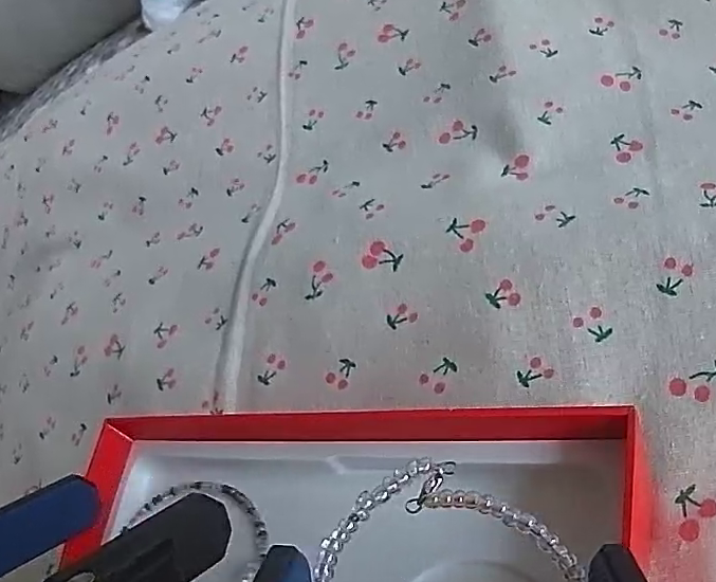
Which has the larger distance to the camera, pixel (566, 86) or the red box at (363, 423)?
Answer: Pixel (566, 86)
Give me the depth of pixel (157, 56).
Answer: 438 mm
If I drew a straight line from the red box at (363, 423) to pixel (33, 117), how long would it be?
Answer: 486 mm
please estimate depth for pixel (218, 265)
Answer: 319 mm
